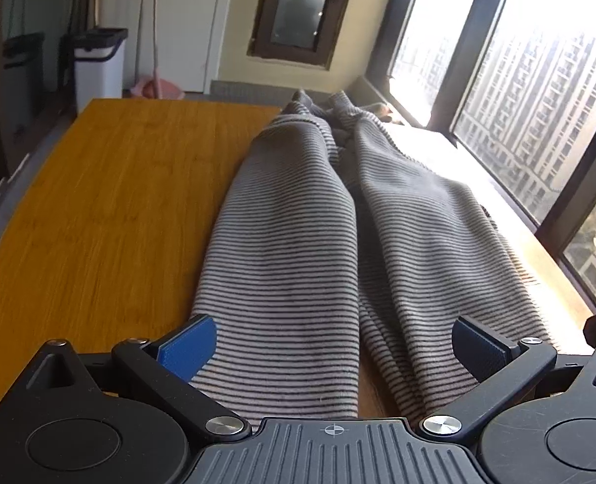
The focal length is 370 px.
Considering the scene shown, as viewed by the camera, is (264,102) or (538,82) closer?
(538,82)

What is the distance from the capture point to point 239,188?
303 millimetres

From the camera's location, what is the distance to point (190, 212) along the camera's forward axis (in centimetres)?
29.8

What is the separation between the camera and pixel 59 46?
4.114ft

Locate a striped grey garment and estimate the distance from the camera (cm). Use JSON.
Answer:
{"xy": [312, 219], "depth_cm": 25.8}

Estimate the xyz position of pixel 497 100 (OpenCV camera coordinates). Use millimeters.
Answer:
(686, -493, 1083)

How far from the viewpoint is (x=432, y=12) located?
1386 mm

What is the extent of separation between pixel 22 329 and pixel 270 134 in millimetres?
275

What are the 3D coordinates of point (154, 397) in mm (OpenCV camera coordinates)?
(-34, 36, 77)

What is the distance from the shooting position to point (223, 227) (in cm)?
26.4

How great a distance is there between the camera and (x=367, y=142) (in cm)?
34.0

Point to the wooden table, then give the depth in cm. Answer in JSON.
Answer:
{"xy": [100, 199], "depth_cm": 28.9}

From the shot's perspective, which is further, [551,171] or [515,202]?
[515,202]

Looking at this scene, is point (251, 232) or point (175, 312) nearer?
point (175, 312)

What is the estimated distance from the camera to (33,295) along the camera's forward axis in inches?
8.18

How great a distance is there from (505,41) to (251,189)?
1.22 meters

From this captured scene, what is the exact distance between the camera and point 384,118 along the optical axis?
4.843 ft

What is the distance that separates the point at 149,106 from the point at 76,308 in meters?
0.32

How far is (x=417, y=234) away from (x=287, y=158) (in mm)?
126

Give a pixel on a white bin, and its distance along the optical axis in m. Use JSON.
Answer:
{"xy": [98, 68], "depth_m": 1.134}
